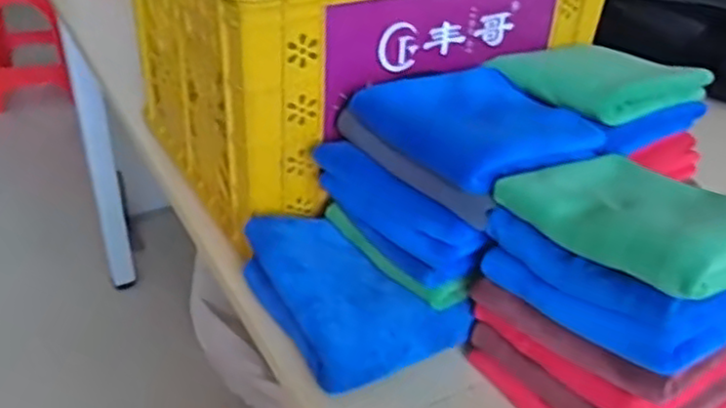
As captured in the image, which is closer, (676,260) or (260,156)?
(676,260)

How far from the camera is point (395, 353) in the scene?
59.2 centimetres

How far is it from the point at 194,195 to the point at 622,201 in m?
0.522

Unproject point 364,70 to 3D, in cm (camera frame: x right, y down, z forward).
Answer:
(0.1, -12.7, 66.9)

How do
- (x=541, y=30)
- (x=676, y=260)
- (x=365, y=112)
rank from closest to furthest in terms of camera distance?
1. (x=676, y=260)
2. (x=365, y=112)
3. (x=541, y=30)

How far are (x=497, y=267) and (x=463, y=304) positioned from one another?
76 millimetres

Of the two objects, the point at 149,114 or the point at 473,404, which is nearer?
the point at 473,404

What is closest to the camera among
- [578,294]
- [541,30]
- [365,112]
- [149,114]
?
[578,294]

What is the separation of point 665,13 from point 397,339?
3.097 ft

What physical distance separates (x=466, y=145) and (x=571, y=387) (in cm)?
20.5

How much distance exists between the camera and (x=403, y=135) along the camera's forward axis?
586 millimetres

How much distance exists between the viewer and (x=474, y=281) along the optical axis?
0.601 meters

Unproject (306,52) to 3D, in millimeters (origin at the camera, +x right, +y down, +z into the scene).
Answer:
(-51, -137, 630)

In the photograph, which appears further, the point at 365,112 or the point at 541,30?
the point at 541,30

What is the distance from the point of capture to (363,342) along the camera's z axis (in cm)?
58.5

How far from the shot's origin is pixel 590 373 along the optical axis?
0.524m

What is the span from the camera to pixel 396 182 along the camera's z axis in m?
0.616

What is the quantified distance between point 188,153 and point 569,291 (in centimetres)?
50.5

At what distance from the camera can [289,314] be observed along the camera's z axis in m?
0.622

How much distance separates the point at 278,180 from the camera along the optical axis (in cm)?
69.1

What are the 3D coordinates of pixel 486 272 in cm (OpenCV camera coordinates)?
(10.2, 5.7, 57.6)

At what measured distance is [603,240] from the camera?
0.460 m

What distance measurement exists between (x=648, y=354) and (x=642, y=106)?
0.931 feet
